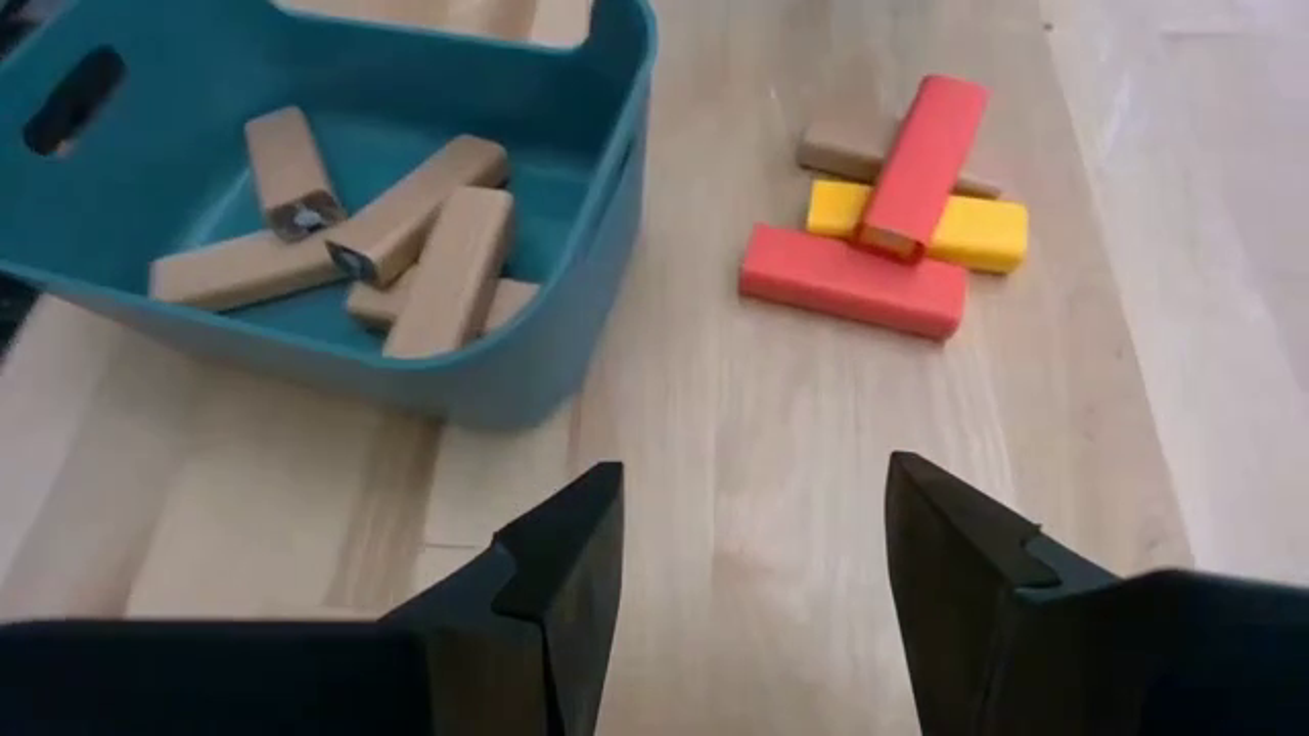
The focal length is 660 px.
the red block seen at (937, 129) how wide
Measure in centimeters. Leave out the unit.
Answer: 2.4
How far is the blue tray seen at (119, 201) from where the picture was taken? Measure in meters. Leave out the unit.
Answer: 0.242
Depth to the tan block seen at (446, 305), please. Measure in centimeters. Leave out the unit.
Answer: 21.6
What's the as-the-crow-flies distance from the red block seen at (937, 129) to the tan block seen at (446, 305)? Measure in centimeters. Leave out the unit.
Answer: 17.9
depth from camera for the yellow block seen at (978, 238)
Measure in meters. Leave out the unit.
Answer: 0.228
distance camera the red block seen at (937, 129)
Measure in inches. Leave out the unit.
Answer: 9.1
